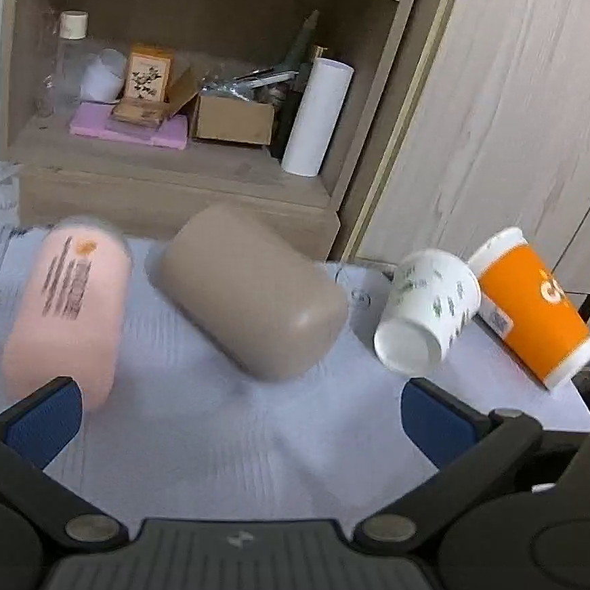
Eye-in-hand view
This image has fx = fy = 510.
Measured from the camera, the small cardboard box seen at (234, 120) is 733mm away.
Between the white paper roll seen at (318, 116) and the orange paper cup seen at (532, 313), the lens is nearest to the orange paper cup.
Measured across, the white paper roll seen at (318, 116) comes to 60mm.
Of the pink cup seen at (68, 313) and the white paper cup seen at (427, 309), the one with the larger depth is the white paper cup.
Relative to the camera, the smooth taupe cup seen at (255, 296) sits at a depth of 286mm.
